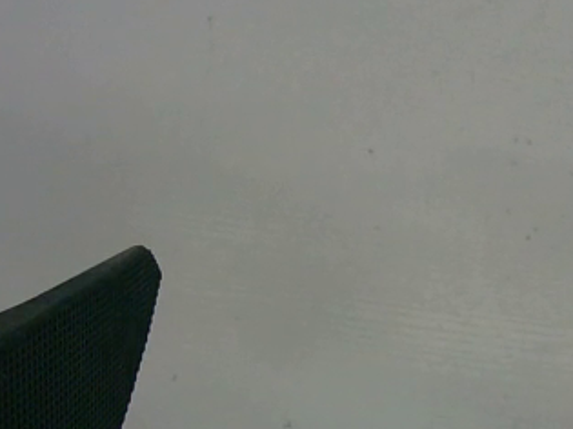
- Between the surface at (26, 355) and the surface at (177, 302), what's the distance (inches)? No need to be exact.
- Roughly 11in.
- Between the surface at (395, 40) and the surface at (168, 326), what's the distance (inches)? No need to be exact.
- Roughly 8in.
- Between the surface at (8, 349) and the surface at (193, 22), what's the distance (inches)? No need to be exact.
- Roughly 13in.
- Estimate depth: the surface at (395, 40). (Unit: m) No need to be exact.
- Roughly 0.41m.
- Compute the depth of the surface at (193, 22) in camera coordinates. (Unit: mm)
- Roughly 419mm.
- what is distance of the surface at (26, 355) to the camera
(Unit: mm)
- Roughly 107mm.
